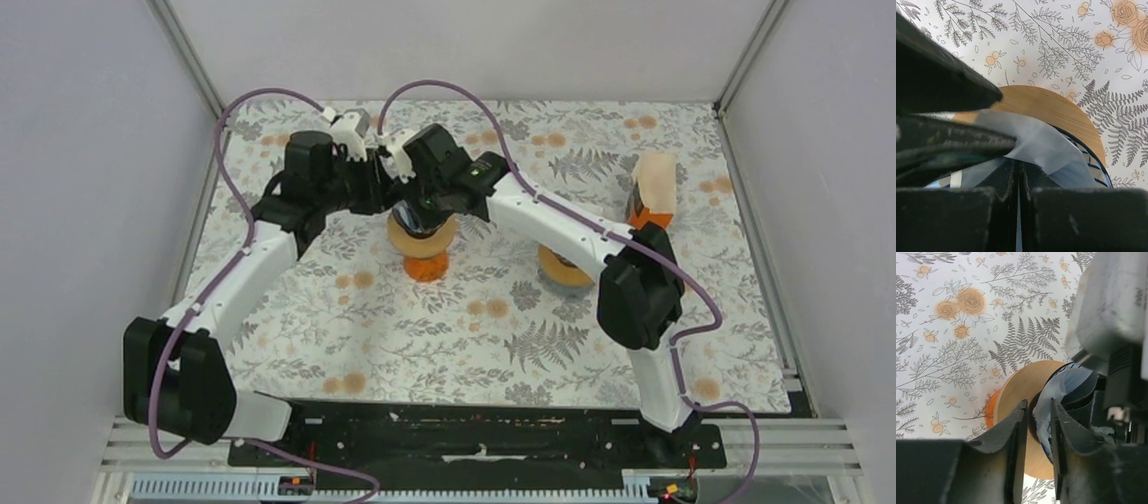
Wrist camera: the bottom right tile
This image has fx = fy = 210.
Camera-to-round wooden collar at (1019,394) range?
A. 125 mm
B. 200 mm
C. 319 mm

B. 200 mm

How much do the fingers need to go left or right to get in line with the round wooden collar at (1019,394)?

18 mm left.

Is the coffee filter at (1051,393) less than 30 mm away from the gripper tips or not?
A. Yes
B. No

A. Yes

